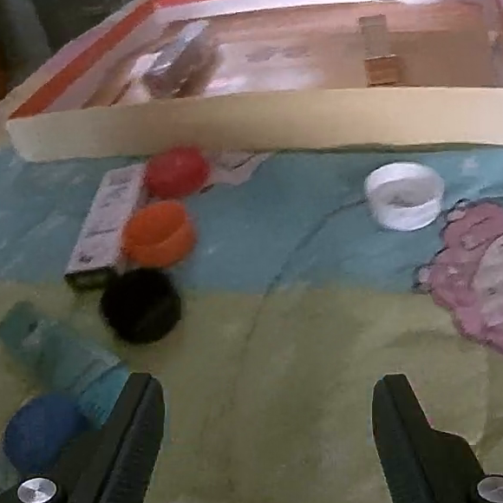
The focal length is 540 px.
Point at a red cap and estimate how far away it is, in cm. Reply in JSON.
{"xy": [176, 171], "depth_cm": 25.4}
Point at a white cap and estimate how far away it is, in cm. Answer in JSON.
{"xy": [401, 194], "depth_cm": 21.1}
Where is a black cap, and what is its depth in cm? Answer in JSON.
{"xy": [140, 305], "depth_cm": 19.0}
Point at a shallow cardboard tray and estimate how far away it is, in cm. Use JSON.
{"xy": [283, 127], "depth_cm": 25.5}
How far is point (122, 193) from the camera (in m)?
0.250
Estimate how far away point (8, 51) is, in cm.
271.0
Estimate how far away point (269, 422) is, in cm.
15.6
